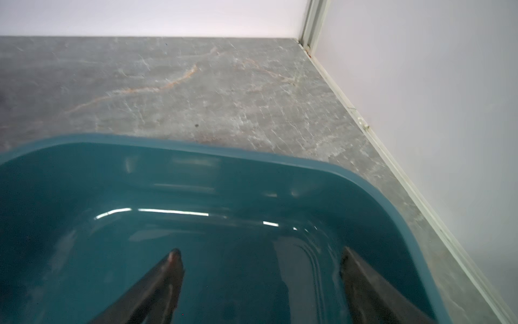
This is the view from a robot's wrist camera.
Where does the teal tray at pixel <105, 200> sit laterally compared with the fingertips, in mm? left: 130 mm
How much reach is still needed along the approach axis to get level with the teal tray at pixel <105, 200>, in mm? approximately 56 mm
